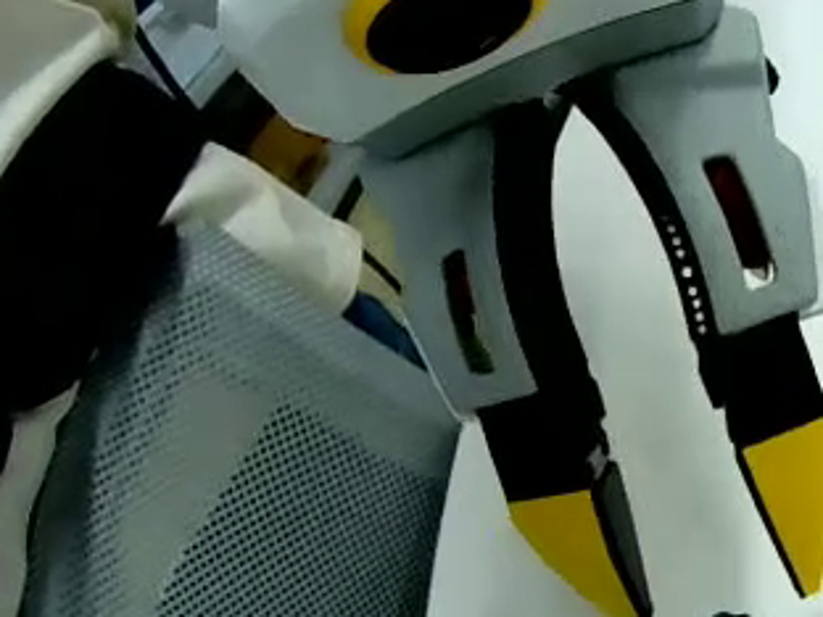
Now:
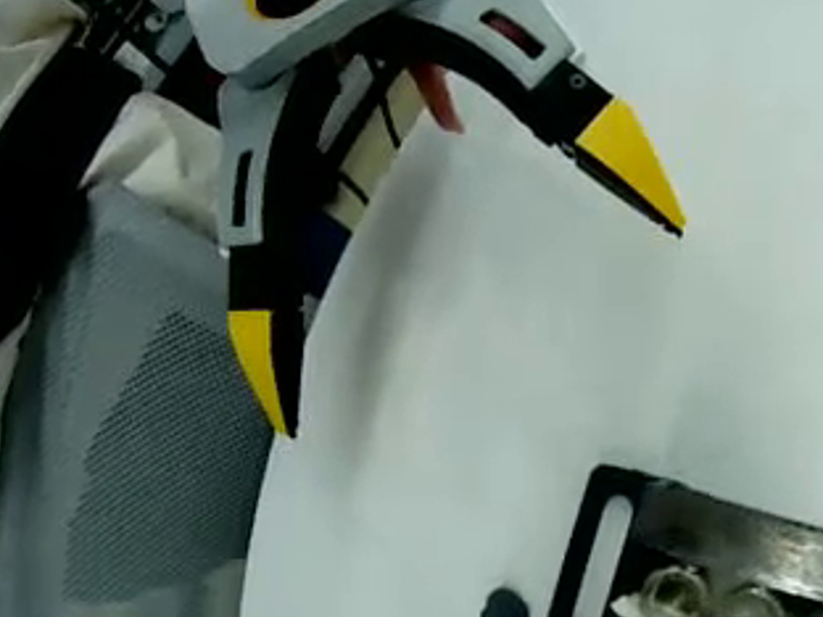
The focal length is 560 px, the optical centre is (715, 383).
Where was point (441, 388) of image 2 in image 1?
[680, 449]
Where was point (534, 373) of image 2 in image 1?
hidden
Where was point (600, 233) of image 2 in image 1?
hidden
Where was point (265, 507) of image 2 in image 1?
out of view
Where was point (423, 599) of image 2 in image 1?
out of view
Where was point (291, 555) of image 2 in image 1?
out of view
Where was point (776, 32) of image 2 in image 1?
out of view
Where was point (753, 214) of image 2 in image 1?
out of view
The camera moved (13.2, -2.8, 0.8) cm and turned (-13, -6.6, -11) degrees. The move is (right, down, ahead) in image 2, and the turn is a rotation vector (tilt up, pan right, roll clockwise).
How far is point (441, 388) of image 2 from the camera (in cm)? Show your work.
Match in image 1: (680, 449)
Lens distortion: too large to triangulate
Depth by eye: about 22.5 cm
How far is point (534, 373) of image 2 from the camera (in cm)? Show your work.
Match in image 1: hidden, so can't triangulate
Depth by eye: about 22.4 cm
